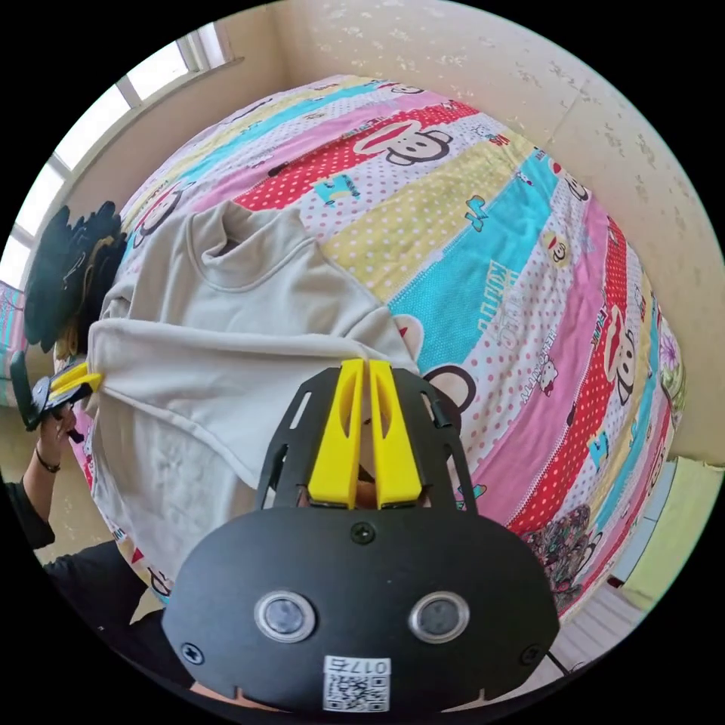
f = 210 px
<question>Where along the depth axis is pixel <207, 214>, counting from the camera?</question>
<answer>Around 19.6 centimeters.</answer>
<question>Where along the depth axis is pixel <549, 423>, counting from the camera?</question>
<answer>Around 23.9 centimeters.</answer>
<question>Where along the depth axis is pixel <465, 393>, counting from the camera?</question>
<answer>Around 23.5 centimeters.</answer>
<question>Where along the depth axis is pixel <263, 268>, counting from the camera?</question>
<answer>Around 22.1 centimeters.</answer>
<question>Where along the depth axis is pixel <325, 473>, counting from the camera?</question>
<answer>Around 6.4 centimeters.</answer>
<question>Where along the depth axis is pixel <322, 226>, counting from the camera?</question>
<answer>Around 25.4 centimeters.</answer>
